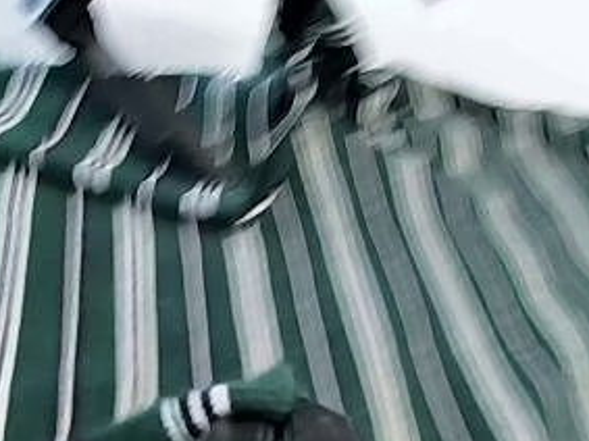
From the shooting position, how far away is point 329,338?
7.83 inches

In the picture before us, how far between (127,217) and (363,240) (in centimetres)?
8.4

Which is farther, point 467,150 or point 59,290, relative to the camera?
point 467,150

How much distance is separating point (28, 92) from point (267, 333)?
0.13 meters

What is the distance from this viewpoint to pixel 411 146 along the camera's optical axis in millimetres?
291

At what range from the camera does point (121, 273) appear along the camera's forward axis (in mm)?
200

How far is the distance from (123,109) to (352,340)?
0.379ft

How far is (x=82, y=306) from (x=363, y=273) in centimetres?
9.5

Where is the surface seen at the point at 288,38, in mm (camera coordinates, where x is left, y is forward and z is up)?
(2, 290, 76)

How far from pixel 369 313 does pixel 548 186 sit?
13.4 centimetres

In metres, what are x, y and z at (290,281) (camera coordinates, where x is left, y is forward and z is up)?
(0.001, 0.213, -0.021)

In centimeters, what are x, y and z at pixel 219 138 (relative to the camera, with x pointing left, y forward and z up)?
(2.8, 25.0, 3.0)

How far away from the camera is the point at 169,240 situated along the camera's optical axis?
0.710 feet

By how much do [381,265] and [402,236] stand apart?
0.069ft

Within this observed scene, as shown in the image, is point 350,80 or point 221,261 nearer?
point 221,261

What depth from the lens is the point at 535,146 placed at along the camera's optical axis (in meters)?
0.32

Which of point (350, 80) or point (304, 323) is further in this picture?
point (350, 80)

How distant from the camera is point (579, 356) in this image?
0.22 m

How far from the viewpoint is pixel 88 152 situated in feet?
0.76

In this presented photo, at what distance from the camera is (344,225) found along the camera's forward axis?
0.24 metres

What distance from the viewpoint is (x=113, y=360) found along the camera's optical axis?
0.18 metres
